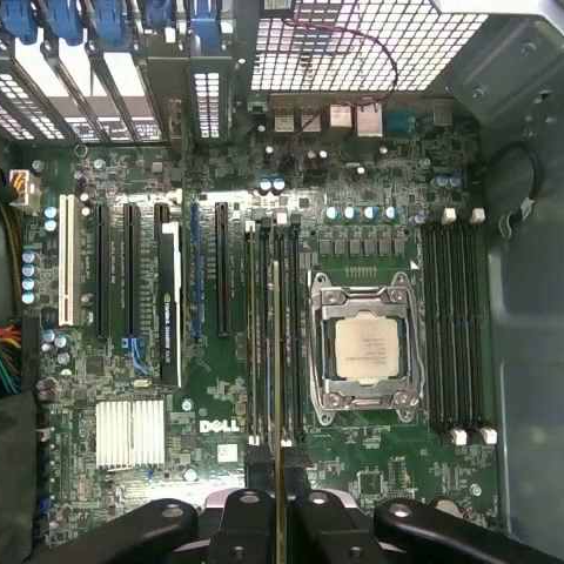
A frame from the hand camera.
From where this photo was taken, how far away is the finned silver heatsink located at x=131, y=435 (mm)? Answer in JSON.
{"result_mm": 301}
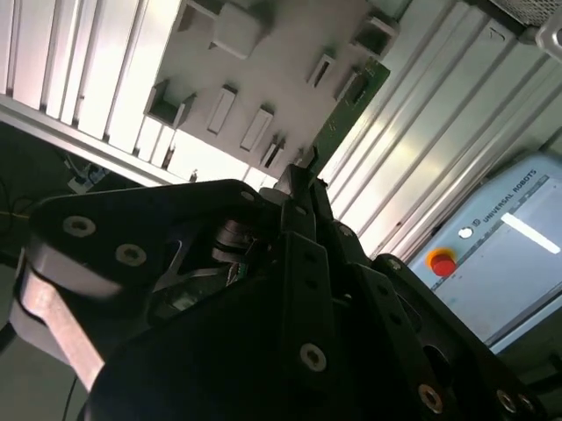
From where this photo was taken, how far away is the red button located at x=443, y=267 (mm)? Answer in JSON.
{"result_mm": 446}
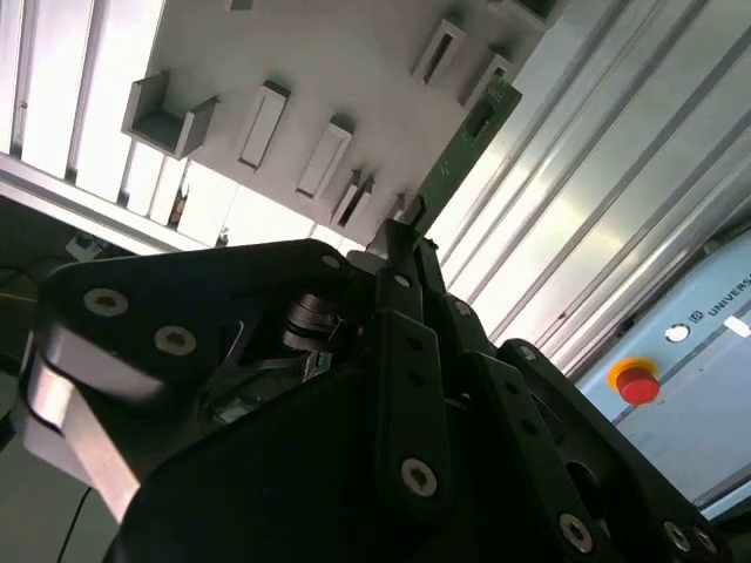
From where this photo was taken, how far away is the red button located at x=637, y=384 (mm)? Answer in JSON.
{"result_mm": 354}
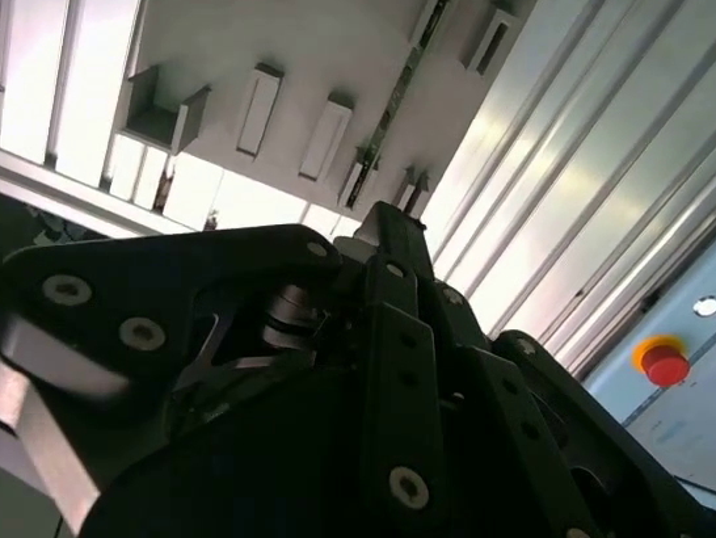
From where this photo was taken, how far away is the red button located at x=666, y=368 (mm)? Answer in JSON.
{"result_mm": 365}
